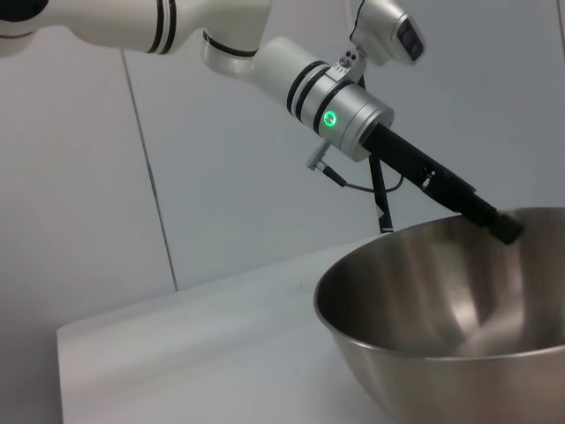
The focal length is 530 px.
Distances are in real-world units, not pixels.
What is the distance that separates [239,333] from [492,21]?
1.817ft

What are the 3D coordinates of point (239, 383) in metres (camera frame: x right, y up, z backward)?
(-0.044, -0.152, -0.480)

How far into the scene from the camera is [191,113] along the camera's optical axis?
33.32 inches

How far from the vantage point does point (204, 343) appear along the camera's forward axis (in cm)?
60.6

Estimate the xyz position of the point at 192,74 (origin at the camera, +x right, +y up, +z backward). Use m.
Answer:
(-0.150, 0.218, -0.842)

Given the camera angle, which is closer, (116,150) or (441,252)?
(441,252)

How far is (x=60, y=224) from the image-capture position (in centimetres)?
79.9

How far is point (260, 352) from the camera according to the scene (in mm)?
546

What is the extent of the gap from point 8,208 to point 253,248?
374 millimetres

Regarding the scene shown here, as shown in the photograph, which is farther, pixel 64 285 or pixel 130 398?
pixel 64 285

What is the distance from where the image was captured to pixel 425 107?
0.811m

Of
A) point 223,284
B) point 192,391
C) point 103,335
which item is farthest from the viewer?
point 223,284

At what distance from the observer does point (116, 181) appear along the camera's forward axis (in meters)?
0.821

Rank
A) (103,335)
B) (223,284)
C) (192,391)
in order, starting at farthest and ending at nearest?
(223,284) → (103,335) → (192,391)

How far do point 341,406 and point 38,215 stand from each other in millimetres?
574

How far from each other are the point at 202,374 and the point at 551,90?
641 mm

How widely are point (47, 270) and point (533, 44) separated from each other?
78.2cm

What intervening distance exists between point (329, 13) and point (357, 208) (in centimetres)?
34.0

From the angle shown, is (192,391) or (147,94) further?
(147,94)

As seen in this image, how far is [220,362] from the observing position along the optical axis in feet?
1.766

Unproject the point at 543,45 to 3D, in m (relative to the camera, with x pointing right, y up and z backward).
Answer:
(0.368, 0.242, -0.779)

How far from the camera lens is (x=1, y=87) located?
75.6 cm

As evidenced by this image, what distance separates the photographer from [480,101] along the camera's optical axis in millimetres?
789
